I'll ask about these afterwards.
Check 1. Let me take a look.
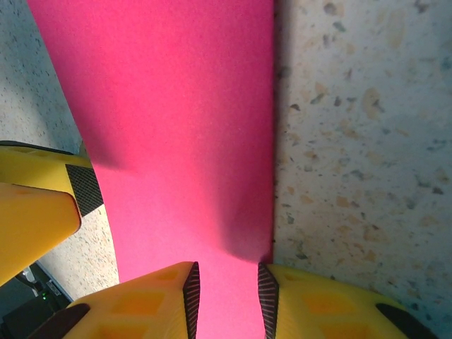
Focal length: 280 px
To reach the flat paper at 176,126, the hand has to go left.
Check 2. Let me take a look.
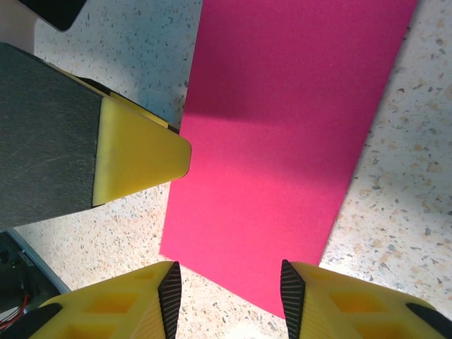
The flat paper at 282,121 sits 0.087 meters from the gripper's fingertips.
